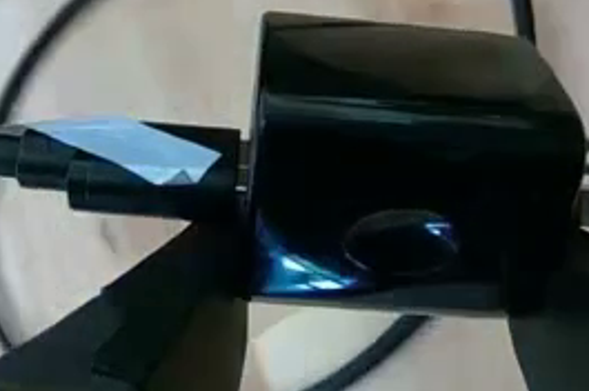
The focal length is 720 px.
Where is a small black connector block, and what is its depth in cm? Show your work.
Position in the image: (416, 158)
Edge pixels: (250, 153), (580, 185)
Size in pixels = √((580 − 250)² + (185 − 153)²) = 332 px
Actual size ≈ 3.9 cm
Distance from the camera = focal length × actual size ÷ size in pixels = 720 × 3.9 ÷ 332 = 8.5 cm
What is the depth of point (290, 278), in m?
0.090
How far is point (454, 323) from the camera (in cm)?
20.2
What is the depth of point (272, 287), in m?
0.090
